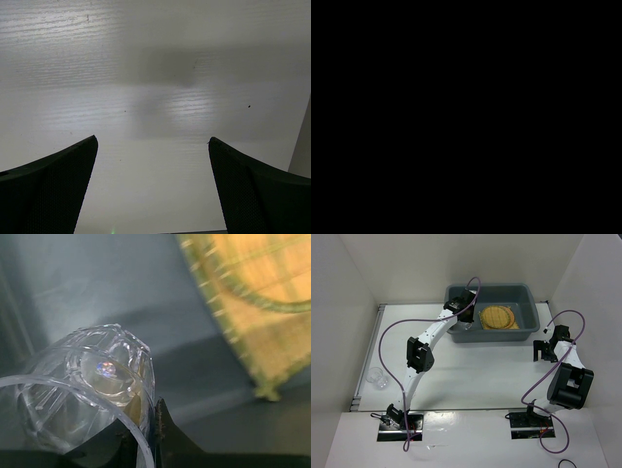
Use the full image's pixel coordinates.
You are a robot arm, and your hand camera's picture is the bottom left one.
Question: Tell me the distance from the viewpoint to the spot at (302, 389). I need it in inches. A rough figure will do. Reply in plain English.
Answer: From the viewpoint of this photo, the spot at (302, 389) is 10 inches away.

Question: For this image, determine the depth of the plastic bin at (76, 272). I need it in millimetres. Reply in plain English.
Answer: The distance from the camera to the plastic bin at (76, 272) is 256 millimetres.

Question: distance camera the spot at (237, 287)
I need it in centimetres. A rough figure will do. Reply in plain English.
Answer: The depth of the spot at (237, 287) is 23 centimetres.

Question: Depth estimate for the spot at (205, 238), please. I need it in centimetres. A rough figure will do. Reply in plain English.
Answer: The distance between the lens and the spot at (205, 238) is 22 centimetres.

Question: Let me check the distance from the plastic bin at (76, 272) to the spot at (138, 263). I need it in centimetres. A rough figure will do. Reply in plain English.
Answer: Between the plastic bin at (76, 272) and the spot at (138, 263), the distance is 6 centimetres.

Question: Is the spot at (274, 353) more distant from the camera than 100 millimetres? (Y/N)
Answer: Y

